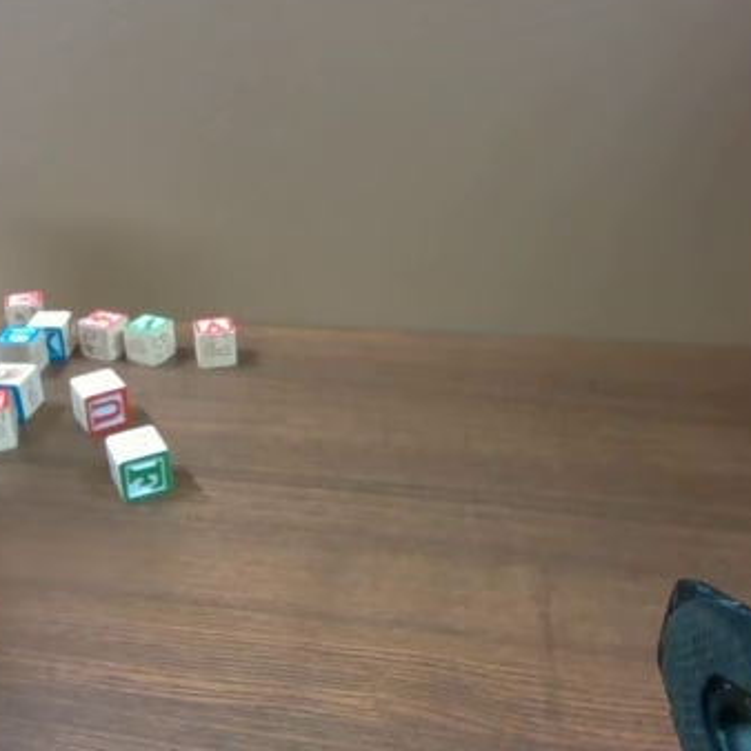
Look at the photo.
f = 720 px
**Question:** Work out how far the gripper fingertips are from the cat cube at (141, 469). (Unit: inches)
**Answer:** 13.1 in

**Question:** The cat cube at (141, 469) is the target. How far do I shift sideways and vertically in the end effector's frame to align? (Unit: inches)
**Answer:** 4.0 in to the left / 6.4 in down

